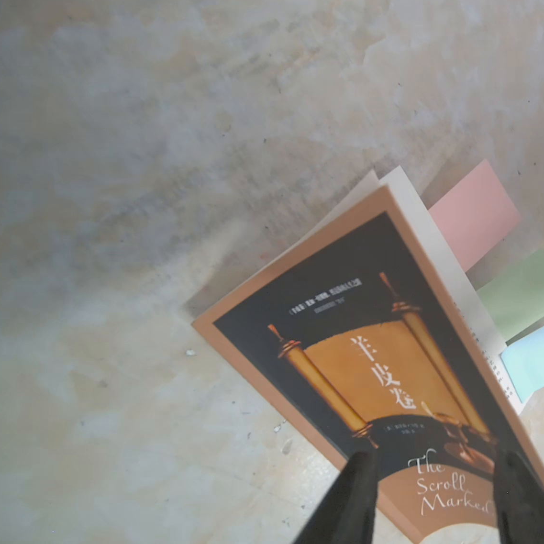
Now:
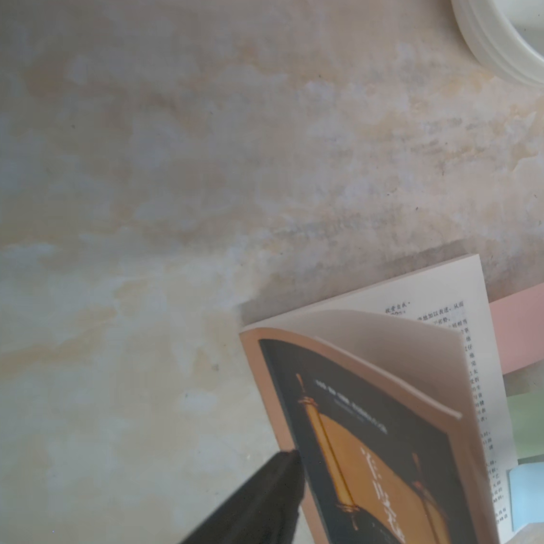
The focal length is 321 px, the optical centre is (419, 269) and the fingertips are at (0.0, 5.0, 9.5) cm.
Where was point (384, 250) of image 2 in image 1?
[246, 198]
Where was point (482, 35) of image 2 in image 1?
out of view
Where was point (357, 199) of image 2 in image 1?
[187, 151]
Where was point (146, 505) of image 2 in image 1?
[93, 540]
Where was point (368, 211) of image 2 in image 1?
[206, 162]
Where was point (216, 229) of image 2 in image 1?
[27, 239]
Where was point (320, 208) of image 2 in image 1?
[145, 176]
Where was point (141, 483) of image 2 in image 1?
[76, 523]
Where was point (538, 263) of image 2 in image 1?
[429, 157]
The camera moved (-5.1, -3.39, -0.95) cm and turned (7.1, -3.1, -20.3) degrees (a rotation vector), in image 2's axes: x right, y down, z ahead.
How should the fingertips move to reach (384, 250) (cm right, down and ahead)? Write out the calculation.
In image 1: (246, 198)
Lens distortion: small
With the camera's turn undone = (246, 198) rotated by (-7.1, 3.1, 20.3) degrees = (298, 190)
Parallax in x = 298 - 384 = -86 px
Pixels from centre = 298 - 419 = -121 px
Depth = (focal length × move right - pixels from centre × move ahead) / parallax = (321 × (-5.1) - (-121) × (-0.95)) / (-86) = (-1637.1 - 114.95) / (-86) = -1752.05 / (-86) = 20.4 cm
Right of the camera = (x - centre x) × depth / focal length = (384 - 419) × 20.4 / 321 = -2.2 cm
Down from the camera = (y - centre y) × depth / focal length = (250 - 269) × 20.4 / 321 = -1.2 cm
From the fingertips = (right, down, depth) - fingertips = (-2.2, -1.2, 20.4) - (0.0, 5.0, 9.5) = (-2.2, -6.2, 10.9) cm
Is that point where the fingertips would close? no
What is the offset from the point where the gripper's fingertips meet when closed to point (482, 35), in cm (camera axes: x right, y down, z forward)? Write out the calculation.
In image 1: out of view, so can't triangulate
Depth by eye ≈ 17.1 cm
Right of the camera ≈ 3.3 cm
Down from the camera ≈ -11.7 cm
From the fingertips = (right, down, depth) - fingertips = (3.3, -11.7, 17.1) - (0.0, 5.0, 9.5) = (3.3, -16.7, 7.6) cm
Is that point where the fingertips would close? no
